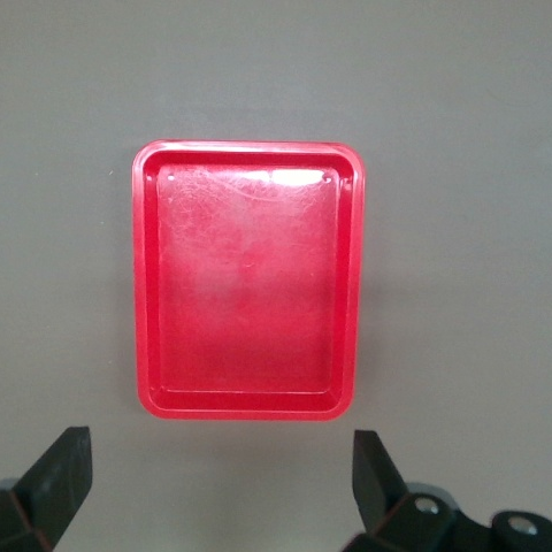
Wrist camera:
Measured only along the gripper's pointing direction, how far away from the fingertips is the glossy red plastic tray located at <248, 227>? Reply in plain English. Ignoring sideways offset, the glossy red plastic tray located at <248, 227> is ahead of the fingertips along the approach axis by 38.6 cm.
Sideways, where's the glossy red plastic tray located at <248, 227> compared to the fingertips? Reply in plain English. Relative to the jaws, the side-to-side position of the glossy red plastic tray located at <248, 227> is 0.6 cm to the right.
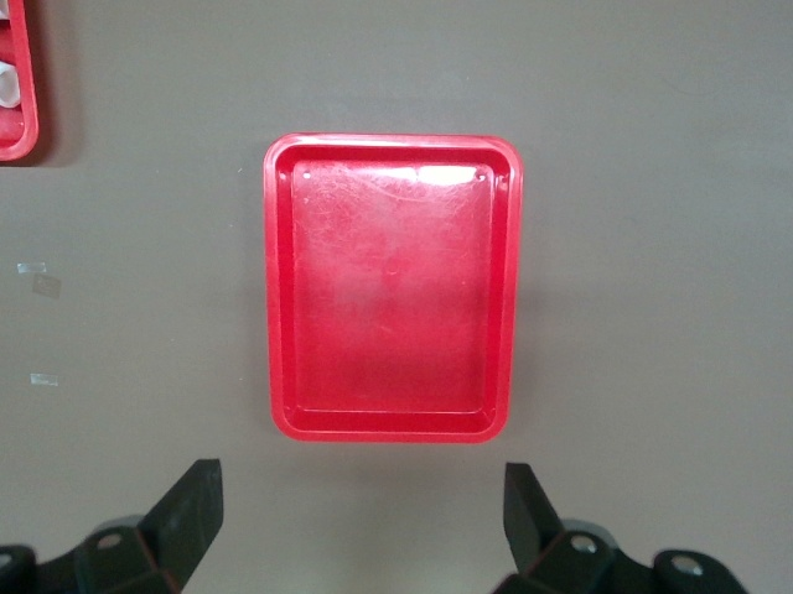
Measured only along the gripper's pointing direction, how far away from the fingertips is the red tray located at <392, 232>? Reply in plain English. Ignoring sideways offset, the red tray located at <392, 232> is ahead of the fingertips along the approach axis by 37.2 cm.
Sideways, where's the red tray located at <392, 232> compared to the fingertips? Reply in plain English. Relative to the jaws, the side-to-side position of the red tray located at <392, 232> is 0.6 cm to the right.
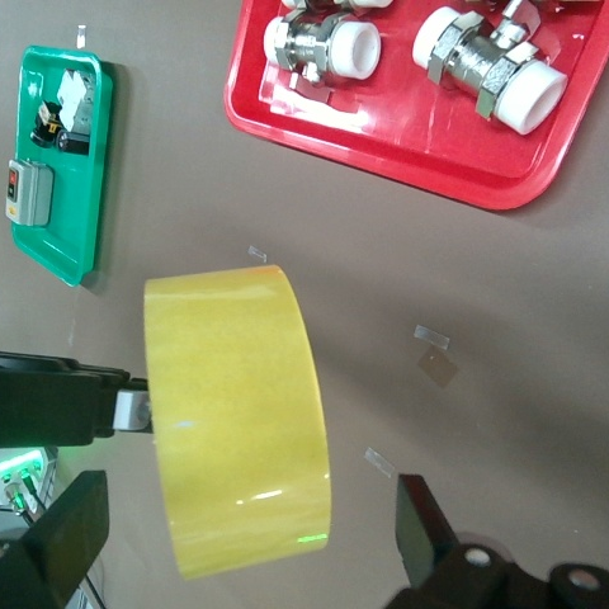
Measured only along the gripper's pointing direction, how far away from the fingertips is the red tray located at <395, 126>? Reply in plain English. Ignoring sideways offset, the red tray is ahead of the fingertips along the approach axis by 26.9 cm.
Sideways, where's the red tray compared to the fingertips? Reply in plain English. Relative to the jaws, the side-to-side position of the red tray is 10.2 cm to the right.
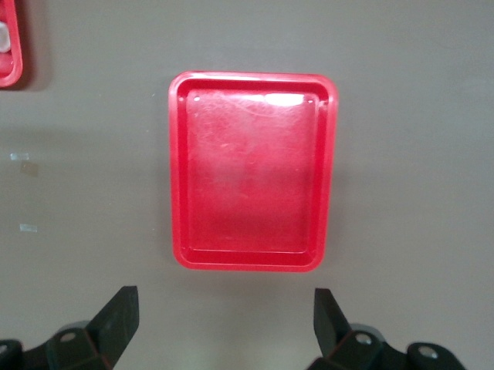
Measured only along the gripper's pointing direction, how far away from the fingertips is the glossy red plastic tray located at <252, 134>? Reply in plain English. Ignoring sideways offset, the glossy red plastic tray located at <252, 134> is ahead of the fingertips along the approach axis by 35.4 cm.
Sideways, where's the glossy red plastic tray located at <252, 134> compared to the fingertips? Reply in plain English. Relative to the jaws, the side-to-side position of the glossy red plastic tray located at <252, 134> is 2.1 cm to the right.
